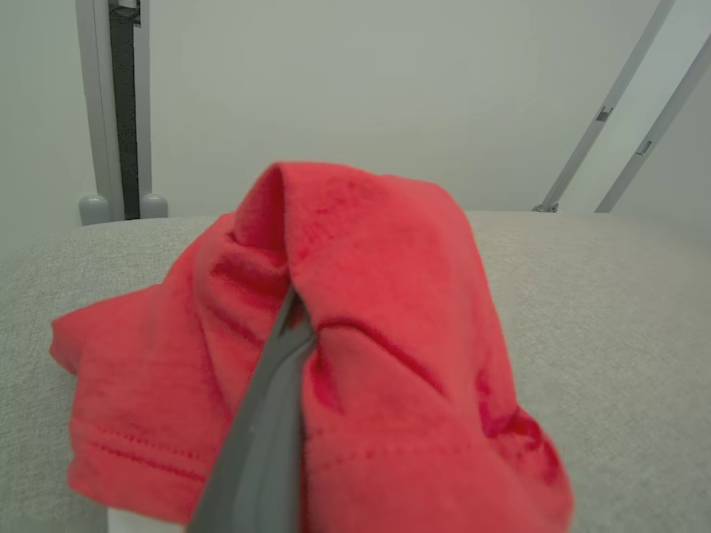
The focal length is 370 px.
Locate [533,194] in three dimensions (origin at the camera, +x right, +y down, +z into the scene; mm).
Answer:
(531, -217, 1126)

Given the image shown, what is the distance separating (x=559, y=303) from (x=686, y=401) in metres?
0.10

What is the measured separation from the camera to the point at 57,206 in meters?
0.47

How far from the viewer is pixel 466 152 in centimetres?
85.1

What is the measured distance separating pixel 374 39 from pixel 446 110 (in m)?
0.23

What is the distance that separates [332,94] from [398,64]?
13.3cm

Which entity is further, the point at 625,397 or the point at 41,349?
the point at 625,397

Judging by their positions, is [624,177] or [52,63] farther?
[624,177]

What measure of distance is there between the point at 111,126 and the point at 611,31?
3.414ft

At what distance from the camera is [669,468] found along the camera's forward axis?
0.666 feet

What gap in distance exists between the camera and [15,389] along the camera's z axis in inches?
6.22

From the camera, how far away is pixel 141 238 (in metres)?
0.28

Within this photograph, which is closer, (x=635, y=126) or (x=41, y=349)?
(x=41, y=349)

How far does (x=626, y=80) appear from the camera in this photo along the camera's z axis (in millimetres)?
847

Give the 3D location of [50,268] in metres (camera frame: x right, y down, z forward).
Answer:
(-0.218, 0.001, 0.234)

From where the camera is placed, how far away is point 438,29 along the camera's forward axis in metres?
0.62

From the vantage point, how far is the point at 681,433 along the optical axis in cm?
22.8
